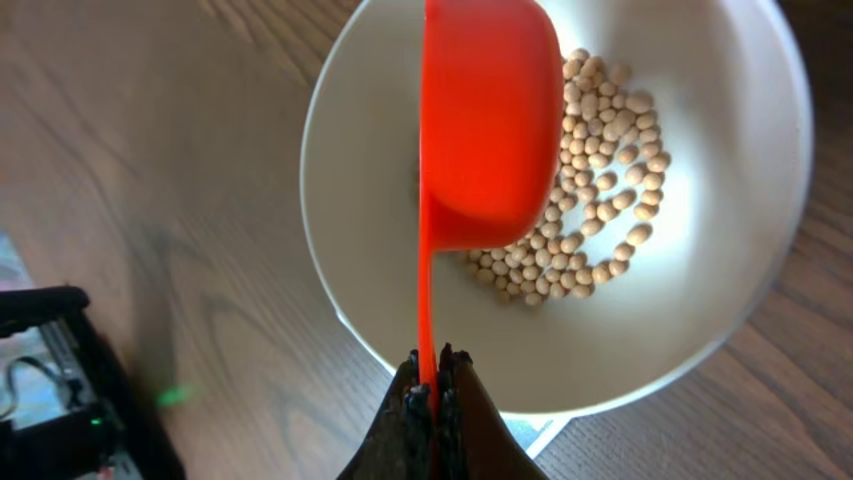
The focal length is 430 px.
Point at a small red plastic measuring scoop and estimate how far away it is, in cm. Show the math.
Position in the image: (493, 62)
Endpoints: (420, 205), (543, 206)
Apparent size = √((543 - 420)² + (206 - 205)²) = 123 px
Physical size ≈ 2.8 cm
Distance = focal length · physical size / apparent size = 430 · 2.8 / 123 = 9.8 cm
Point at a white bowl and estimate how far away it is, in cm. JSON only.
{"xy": [573, 358], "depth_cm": 16.0}
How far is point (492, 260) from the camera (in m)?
0.20
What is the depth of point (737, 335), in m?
0.19
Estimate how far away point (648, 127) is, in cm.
17.1
